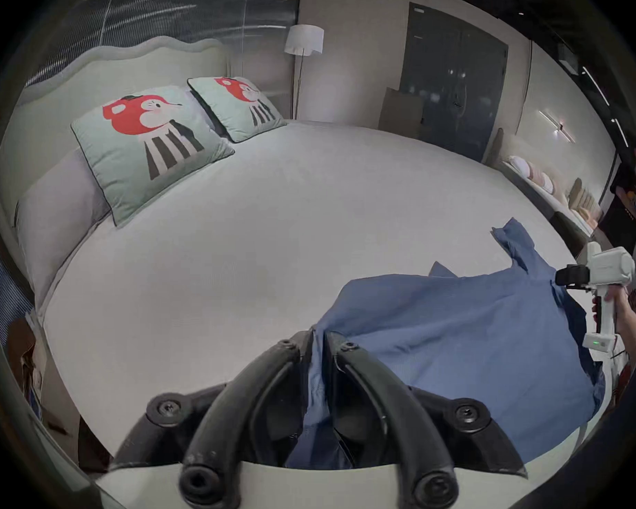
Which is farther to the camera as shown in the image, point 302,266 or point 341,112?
point 341,112

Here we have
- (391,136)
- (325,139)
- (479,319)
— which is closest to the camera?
(479,319)

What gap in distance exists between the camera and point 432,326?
0.159 meters

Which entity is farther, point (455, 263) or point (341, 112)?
point (341, 112)

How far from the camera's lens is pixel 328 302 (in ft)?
0.678

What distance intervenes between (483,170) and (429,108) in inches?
71.05

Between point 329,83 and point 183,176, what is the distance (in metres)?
2.474

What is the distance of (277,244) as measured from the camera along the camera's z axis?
26.4 cm

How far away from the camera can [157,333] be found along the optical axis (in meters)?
0.162

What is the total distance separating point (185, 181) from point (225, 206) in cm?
20.5

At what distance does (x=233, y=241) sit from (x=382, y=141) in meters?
0.799

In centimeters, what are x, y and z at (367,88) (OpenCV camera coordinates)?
(60.2, -205.7, 180.3)

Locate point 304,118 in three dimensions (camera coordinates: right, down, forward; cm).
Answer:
(-19.4, -184.9, 223.7)

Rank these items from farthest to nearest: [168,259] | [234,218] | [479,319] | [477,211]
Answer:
[477,211]
[234,218]
[168,259]
[479,319]

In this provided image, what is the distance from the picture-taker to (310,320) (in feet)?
0.626

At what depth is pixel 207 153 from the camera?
1.452ft

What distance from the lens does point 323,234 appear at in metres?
0.282

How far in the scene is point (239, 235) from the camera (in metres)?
0.274

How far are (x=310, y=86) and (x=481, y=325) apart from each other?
112.26 inches

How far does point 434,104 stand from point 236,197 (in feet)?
9.181

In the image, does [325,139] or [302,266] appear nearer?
[302,266]

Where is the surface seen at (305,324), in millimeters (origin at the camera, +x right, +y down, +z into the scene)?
(-12, 70, 188)

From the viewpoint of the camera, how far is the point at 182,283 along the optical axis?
21.0 cm
